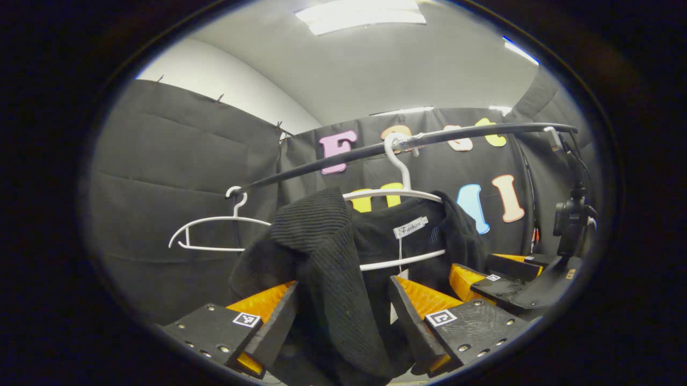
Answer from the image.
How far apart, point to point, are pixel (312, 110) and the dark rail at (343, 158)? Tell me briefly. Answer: Estimated: 3.01 m.
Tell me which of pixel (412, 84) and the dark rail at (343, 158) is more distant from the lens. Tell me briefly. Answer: That's pixel (412, 84).
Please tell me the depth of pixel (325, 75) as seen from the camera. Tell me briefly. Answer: That's 1.88 m.
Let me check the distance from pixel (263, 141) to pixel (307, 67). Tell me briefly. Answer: About 1.60 m apart.
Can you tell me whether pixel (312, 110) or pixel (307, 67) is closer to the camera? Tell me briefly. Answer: Closer: pixel (307, 67)
